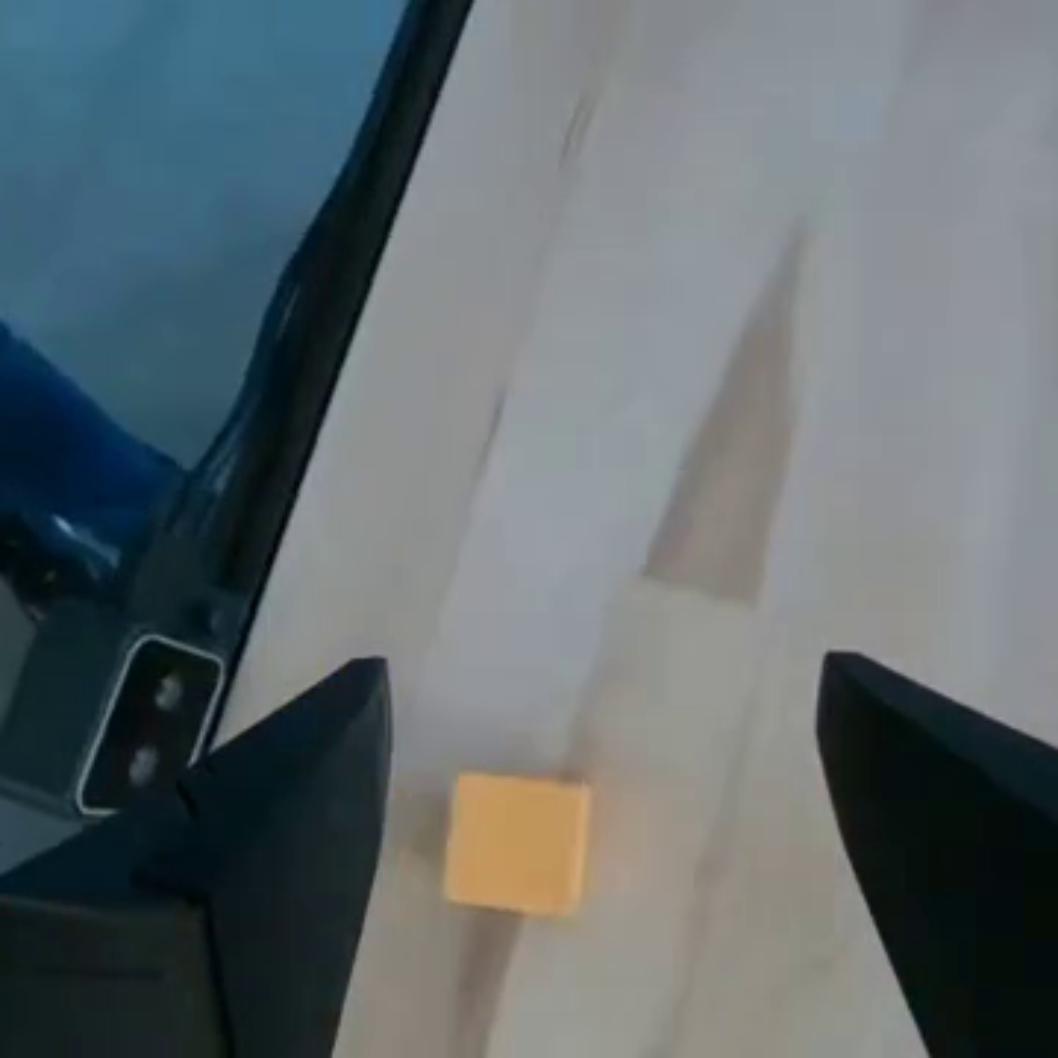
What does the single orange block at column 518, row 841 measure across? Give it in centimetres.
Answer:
3.2 centimetres
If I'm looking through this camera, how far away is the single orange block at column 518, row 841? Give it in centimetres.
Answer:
21.7 centimetres
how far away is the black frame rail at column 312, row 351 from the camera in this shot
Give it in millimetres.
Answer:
289 millimetres
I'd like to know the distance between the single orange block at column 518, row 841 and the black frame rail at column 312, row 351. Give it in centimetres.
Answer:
15.7 centimetres
